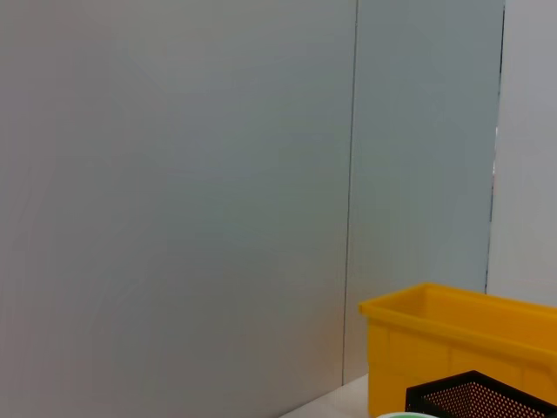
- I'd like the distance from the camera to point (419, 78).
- 69.9 cm
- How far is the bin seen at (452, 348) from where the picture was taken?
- 47.4 cm
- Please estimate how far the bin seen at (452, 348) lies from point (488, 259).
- 48.7 cm
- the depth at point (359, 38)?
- 59.5 cm
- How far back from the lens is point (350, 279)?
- 62.3 cm
